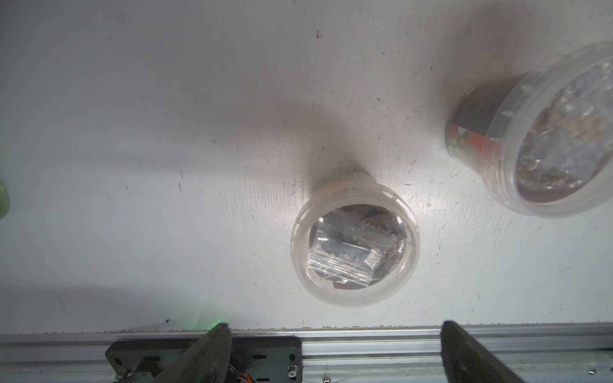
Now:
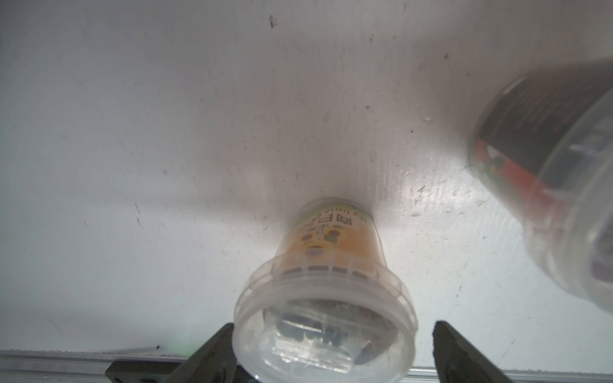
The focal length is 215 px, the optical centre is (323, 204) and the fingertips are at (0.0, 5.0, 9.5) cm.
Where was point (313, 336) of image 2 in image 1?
[345, 252]
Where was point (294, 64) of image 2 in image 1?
[330, 64]
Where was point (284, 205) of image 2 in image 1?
[309, 173]
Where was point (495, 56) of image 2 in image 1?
[461, 70]
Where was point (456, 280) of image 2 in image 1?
[437, 240]
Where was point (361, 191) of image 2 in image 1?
[369, 163]
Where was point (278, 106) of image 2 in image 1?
[314, 94]
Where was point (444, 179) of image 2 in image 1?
[429, 155]
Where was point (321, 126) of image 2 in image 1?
[344, 111]
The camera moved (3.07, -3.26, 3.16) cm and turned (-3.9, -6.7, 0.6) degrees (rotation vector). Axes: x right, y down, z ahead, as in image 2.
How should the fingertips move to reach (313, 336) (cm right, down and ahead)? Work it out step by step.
In image 1: (345, 252)
Lens distortion: small
Without the rotation = (345, 252) rotated by (3.9, 6.7, -0.6) degrees = (371, 237)
Shift in y = 237 - 336 = -99 px
Pixels from centre = 237 - 204 = 33 px
Depth = (focal length * move down - pixels from centre * move ahead) / shift = (215 * (-3.26) - 33 * 3.16) / (-99) = (-700.9 - 104.28) / (-99) = -805.18 / (-99) = 8.1 cm
Right of the camera ≈ -0.4 cm
Down from the camera ≈ 4.7 cm
Offset = (right, down, depth) - fingertips = (-0.4, 4.7, 8.1) - (0.0, 5.0, 9.5) = (-0.4, -0.3, -1.4) cm
Between the fingers? yes
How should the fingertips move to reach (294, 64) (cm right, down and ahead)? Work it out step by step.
In image 1: (330, 64)
Lens distortion: small
Without the rotation = (330, 64) rotated by (3.9, 6.7, -0.6) degrees = (355, 40)
Shift in x = 355 - 294 = 61 px
Pixels from centre = 355 - 323 = 32 px
Depth = (focal length * move right - pixels from centre * move ahead) / shift = (215 * 3.07 - 32 * 3.16) / 61 = (660.05 - 101.12) / 61 = 558.93 / 61 = 9.2 cm
Right of the camera ≈ -1.2 cm
Down from the camera ≈ -5.6 cm
Offset = (right, down, depth) - fingertips = (-1.2, -5.6, 9.2) - (0.0, 5.0, 9.5) = (-1.2, -10.6, -0.3) cm
Between the fingers? no
